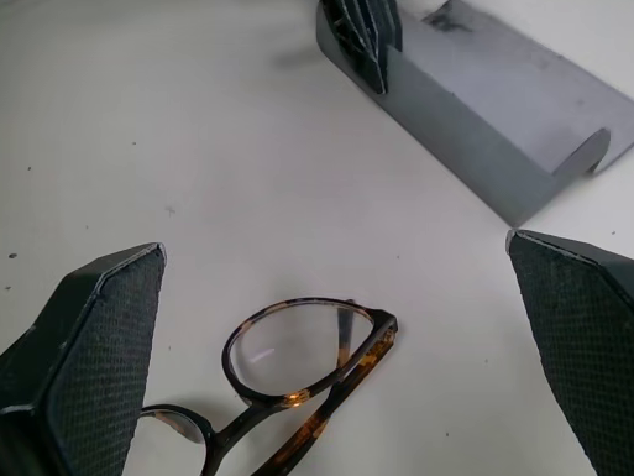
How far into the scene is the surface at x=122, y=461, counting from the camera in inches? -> 3.0 inches or so.
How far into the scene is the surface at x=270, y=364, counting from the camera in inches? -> 6.6 inches or so.
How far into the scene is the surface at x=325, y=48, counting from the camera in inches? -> 10.8 inches or so.
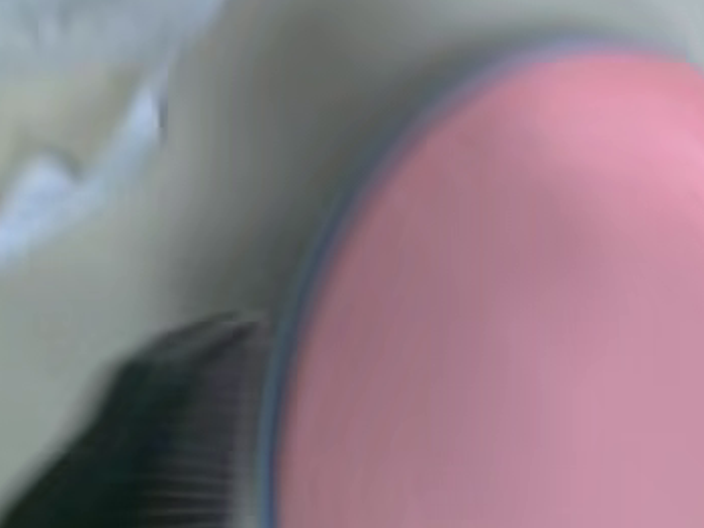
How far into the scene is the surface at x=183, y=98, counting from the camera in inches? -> 6.3 inches or so.
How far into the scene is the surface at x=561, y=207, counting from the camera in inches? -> 7.9 inches or so.
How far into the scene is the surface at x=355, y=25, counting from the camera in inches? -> 7.4 inches or so.
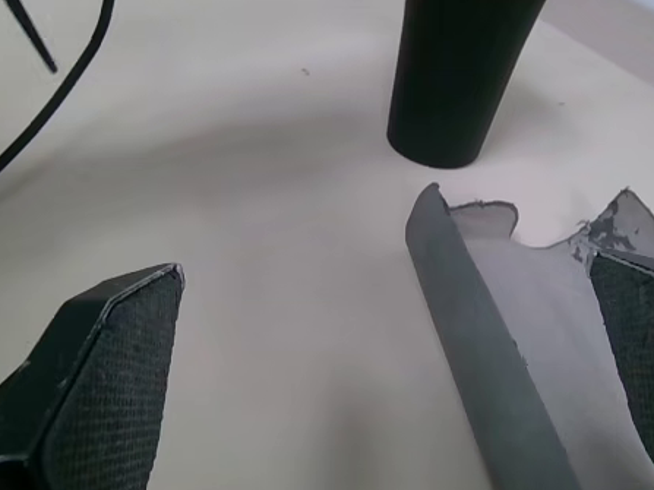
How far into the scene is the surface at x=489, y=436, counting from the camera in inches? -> 7.8 inches or so.
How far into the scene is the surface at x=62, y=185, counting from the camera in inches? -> 11.2 inches or so.
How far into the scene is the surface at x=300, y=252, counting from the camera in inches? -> 10.6 inches or so.
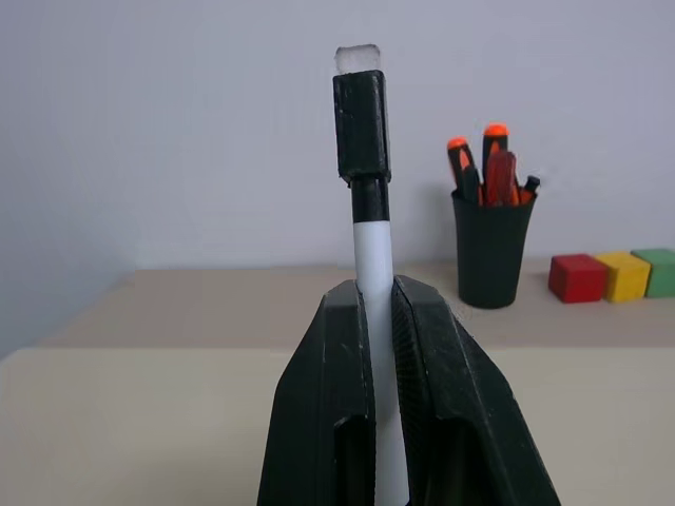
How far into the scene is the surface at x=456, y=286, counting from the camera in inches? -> 19.4 inches or so.
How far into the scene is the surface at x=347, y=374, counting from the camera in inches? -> 2.5 inches or so.
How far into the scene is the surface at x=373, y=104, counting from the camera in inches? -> 3.8 inches or so.
